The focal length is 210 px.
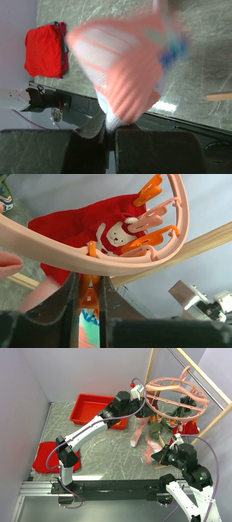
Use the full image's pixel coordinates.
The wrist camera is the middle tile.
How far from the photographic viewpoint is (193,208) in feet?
1.721

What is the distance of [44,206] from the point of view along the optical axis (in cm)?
59.2

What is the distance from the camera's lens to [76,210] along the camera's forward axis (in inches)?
14.38

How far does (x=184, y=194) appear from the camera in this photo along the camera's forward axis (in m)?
0.273

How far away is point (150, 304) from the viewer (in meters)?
0.814

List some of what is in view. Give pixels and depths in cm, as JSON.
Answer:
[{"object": "red sock", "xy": [101, 231], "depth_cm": 32.1}, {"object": "orange clip", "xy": [89, 293], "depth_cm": 13.7}]

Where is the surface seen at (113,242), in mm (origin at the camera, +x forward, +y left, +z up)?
(307, 4, 27)

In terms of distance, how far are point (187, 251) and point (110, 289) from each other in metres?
0.264

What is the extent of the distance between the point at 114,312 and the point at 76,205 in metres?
0.533

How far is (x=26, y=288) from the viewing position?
50.4 cm

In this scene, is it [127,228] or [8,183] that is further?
[8,183]

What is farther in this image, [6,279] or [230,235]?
[6,279]

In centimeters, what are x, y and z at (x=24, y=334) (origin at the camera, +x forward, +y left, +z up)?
(4.4, 1.9, -1.6)

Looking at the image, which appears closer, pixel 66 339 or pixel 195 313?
pixel 66 339

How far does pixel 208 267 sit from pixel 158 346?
67.0 cm

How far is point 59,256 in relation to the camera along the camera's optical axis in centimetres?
9.7

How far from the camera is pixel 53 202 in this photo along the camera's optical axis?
0.579 meters

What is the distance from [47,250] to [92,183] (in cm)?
47.5
